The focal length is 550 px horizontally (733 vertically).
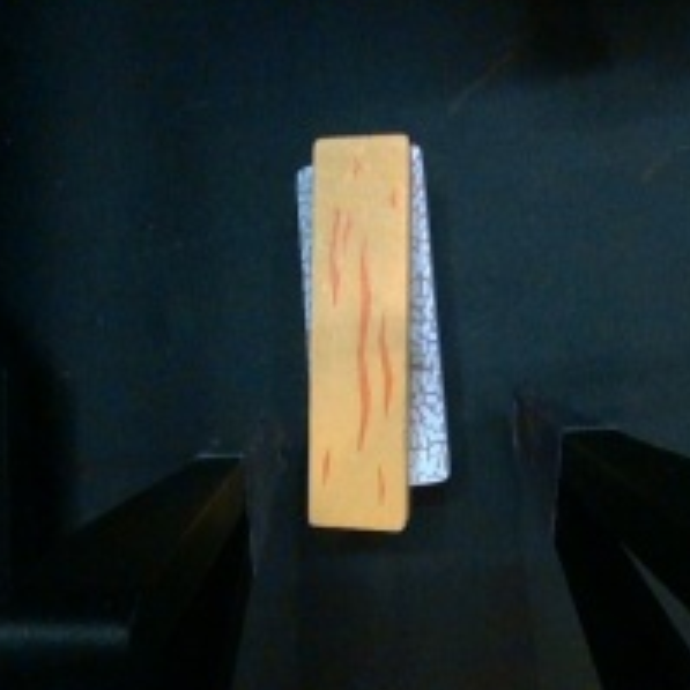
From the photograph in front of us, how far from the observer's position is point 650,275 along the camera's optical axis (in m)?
0.128

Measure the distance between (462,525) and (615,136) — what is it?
8.2cm

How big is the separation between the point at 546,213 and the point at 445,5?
0.050 meters

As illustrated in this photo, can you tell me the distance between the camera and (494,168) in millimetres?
138

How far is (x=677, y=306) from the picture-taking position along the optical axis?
126 millimetres

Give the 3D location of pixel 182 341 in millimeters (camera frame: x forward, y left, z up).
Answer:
(153, 45, 1)

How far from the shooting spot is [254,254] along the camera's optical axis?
15.0 centimetres

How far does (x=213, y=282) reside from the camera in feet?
0.498

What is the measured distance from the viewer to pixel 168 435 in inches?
5.98

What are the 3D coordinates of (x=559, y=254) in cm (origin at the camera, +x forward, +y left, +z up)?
(13.3, -5.4, 1.7)

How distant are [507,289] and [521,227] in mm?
12

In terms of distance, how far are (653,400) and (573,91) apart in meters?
0.061

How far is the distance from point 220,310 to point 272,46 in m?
0.057

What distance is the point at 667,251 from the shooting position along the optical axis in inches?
5.01

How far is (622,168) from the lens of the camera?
13.1 cm

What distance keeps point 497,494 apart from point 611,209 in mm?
60

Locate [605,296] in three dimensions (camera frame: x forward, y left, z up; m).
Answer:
(0.130, -0.064, 0.009)

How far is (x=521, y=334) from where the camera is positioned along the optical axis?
13.4 cm
